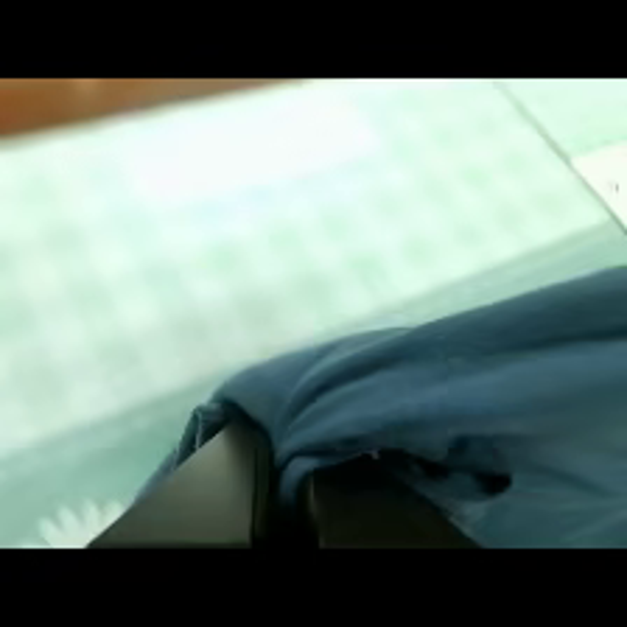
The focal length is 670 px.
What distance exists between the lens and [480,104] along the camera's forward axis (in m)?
1.002

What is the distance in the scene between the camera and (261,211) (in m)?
0.810

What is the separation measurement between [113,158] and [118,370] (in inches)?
10.94

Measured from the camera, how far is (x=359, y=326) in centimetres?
76.2

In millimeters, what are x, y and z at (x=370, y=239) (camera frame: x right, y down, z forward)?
(97, -105, 830)

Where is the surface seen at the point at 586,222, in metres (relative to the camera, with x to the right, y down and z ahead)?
(0.410, -0.142, 0.937)

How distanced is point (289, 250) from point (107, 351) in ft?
0.805

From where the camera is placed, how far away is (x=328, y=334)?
2.448 ft

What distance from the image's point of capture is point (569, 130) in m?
1.023

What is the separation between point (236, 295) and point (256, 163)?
0.649ft

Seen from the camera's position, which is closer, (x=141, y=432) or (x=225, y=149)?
(x=141, y=432)

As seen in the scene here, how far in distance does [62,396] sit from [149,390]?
81 millimetres

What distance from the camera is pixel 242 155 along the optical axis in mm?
844

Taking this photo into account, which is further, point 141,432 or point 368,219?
point 368,219

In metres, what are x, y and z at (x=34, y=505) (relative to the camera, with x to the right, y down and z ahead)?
(-0.222, 0.156, 0.579)

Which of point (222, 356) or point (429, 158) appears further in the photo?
point (429, 158)

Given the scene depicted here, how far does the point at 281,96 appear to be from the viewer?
0.909 m

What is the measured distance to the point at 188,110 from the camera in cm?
85.7

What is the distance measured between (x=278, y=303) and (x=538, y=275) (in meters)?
0.356

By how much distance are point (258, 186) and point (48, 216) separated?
0.249 meters

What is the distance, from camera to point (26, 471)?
1.943 ft
